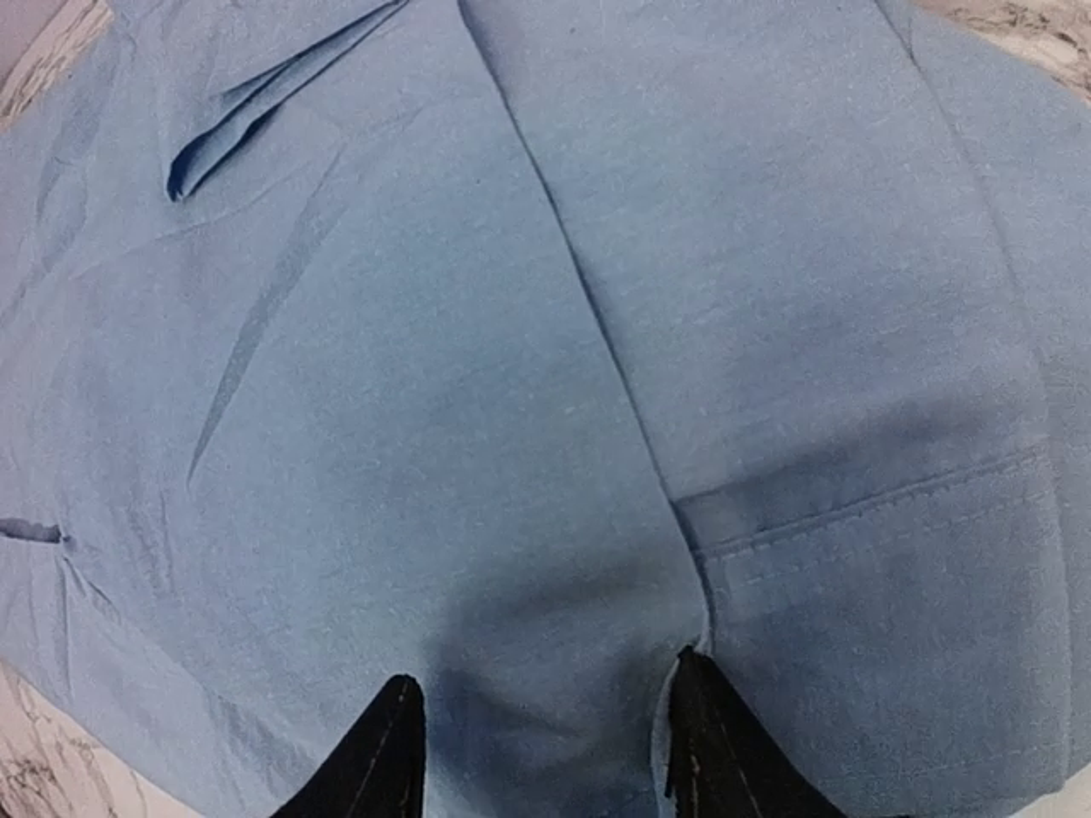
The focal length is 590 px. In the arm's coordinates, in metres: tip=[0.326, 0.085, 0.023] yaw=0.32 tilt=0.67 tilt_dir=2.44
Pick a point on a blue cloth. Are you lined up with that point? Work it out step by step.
Blue cloth: at (502, 350)
Spot straight below the gripper: (545, 695)
Error right in the picture ~ -0.010 m
Error up in the picture ~ 0.064 m
Picture right, in the arm's axes = (cos(yaw), sin(yaw)) = (cos(0.32), sin(0.32)) = (0.949, 0.315)
Picture up, in the arm's axes = (-sin(yaw), cos(yaw)) = (-0.315, 0.949)
Move = error right * picture right + error up * picture up = -0.010 * (0.949, 0.315) + 0.064 * (-0.315, 0.949) = (-0.030, 0.058) m
New position = tip + move = (0.326, 0.085) + (-0.030, 0.058) = (0.296, 0.143) m
Distance to move = sqrt((-0.030)**2 + 0.058**2) = 0.065 m
Lined up (within 0.02 m)? 0.065 >= 0.02, so no
